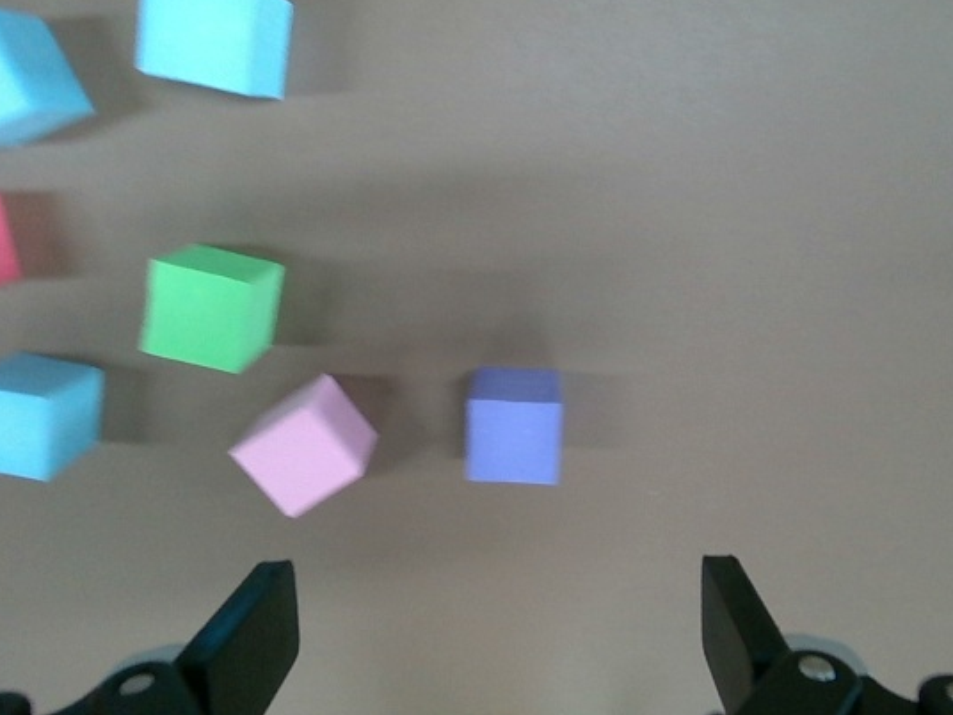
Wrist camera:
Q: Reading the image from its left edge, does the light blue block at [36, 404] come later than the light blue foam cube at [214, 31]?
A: no
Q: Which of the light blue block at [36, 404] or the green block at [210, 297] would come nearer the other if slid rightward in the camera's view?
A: the light blue block
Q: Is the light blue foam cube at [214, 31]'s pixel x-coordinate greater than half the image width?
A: no
